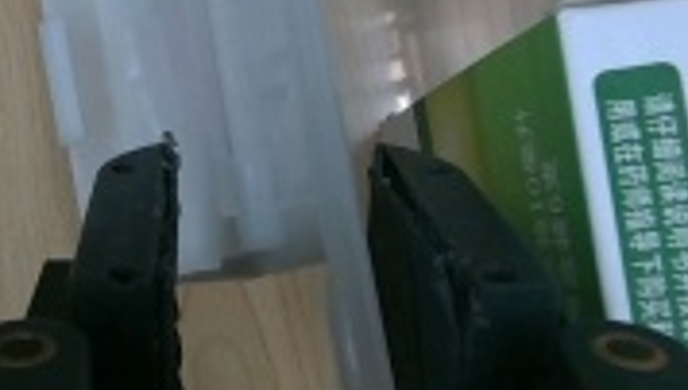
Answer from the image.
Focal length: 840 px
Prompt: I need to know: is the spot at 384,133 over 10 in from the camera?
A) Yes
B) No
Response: B)

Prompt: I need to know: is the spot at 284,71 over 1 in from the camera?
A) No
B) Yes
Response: B)

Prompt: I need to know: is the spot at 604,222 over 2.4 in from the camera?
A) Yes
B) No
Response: A)

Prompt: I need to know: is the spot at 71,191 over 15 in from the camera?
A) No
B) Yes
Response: A)

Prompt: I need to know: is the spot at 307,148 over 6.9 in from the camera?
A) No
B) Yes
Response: A)

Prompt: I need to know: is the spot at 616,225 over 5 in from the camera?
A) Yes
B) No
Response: B)

